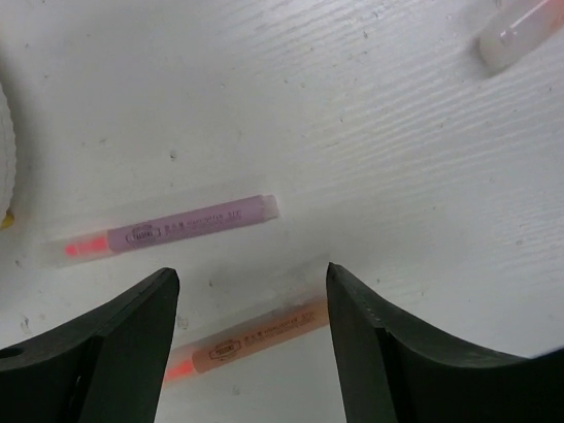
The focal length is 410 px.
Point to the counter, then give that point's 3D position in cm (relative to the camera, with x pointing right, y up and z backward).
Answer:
(367, 107), at (3.5, 4.3, -17.1)

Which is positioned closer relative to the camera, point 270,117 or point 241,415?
point 270,117

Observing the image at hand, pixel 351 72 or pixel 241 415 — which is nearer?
pixel 351 72

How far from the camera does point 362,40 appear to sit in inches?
6.53

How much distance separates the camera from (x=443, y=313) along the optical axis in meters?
0.19

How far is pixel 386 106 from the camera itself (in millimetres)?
170

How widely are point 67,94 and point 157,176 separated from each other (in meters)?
0.06

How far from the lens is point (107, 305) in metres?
0.10

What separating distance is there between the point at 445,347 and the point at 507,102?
5.05 inches

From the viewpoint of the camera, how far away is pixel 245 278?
19.3cm

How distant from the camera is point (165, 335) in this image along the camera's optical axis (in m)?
0.13

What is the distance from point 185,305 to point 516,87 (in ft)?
0.57

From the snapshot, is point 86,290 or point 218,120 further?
point 86,290

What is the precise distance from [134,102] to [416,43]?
0.397 ft

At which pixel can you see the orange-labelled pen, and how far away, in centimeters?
(254, 339), 19.8 centimeters

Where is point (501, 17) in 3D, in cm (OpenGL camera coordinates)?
(8.4, 7.4, -15.9)

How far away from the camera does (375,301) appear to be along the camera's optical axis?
0.10 metres

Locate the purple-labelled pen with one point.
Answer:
[175, 225]

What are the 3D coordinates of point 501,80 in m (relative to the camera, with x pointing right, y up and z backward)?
(0.087, 0.051, -0.164)

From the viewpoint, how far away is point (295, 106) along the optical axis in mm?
174
